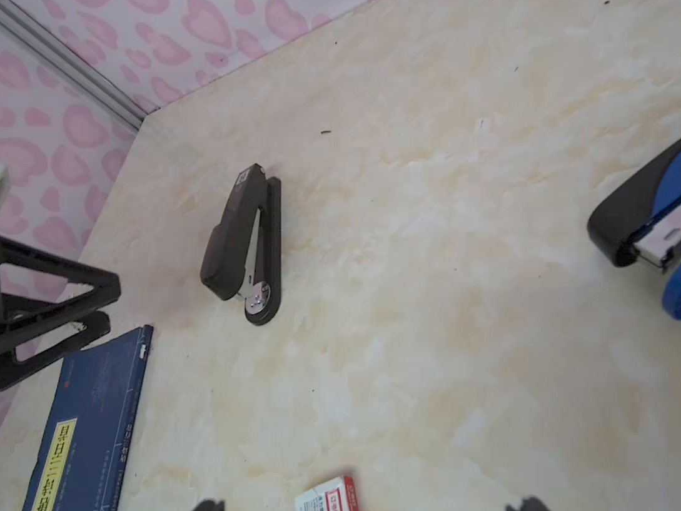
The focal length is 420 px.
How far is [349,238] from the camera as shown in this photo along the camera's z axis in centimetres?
34.7

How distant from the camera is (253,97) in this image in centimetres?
56.9

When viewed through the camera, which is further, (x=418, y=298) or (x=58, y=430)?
(x=58, y=430)

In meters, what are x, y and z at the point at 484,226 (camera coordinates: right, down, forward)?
(0.097, -0.017, 0.276)

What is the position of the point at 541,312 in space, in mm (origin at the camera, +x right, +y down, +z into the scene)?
(114, 31, 230)

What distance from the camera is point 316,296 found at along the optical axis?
341 mm

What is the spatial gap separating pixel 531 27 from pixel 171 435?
43.6cm

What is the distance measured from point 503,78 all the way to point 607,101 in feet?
0.27

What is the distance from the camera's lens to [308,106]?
0.48m

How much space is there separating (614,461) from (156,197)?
603 millimetres

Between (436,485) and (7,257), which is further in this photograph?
(7,257)

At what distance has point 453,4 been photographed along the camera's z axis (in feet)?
1.32

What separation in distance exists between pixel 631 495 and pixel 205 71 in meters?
0.74

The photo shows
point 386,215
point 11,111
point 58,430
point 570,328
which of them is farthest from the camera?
point 11,111

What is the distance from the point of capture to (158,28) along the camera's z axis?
0.67 meters

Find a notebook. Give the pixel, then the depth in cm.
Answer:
(85, 433), 43.1 cm

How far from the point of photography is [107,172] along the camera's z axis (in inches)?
32.40

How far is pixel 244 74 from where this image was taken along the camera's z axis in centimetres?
61.8
